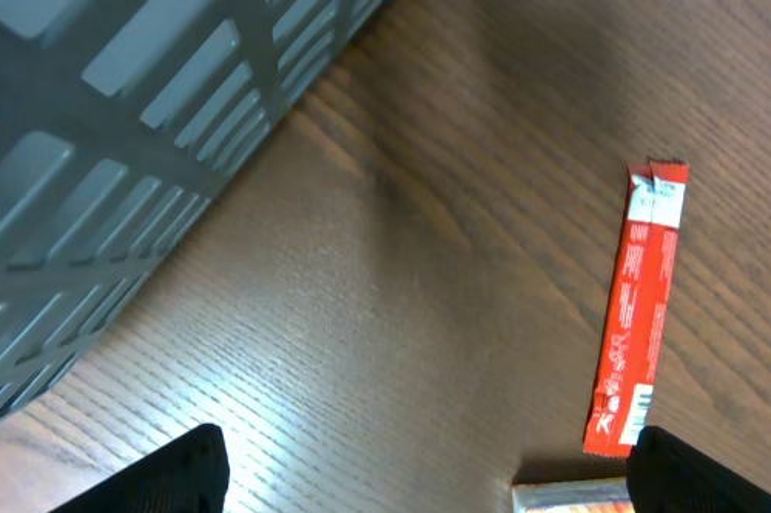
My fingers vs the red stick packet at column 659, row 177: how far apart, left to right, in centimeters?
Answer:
Roughly 12.4 cm to the right.
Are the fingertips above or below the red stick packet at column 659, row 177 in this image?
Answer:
In the image, the fingertips are below the red stick packet at column 659, row 177.
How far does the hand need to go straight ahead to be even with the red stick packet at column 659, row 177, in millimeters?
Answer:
About 189 mm along the axis.
